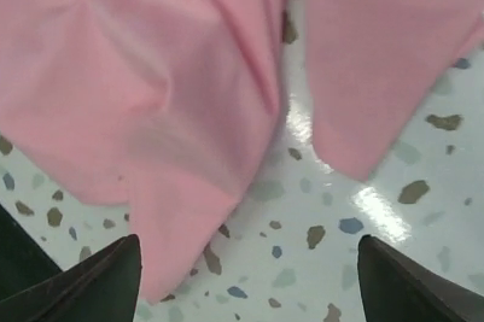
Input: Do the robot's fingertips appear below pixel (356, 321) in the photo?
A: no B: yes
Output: A: no
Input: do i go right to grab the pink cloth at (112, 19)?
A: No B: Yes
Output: A: No
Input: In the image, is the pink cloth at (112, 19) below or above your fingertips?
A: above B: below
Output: A: above
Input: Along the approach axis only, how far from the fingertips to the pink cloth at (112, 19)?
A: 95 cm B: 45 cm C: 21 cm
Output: C: 21 cm
